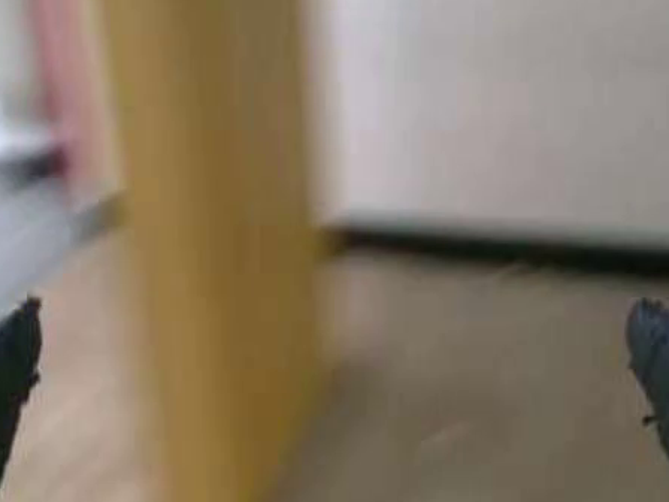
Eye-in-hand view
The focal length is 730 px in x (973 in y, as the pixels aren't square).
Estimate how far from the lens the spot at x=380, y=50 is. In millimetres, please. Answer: Approx. 1114 millimeters.
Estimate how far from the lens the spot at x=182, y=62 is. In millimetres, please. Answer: Approx. 563 millimeters.
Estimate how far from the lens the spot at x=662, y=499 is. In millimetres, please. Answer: Approx. 706 millimeters.
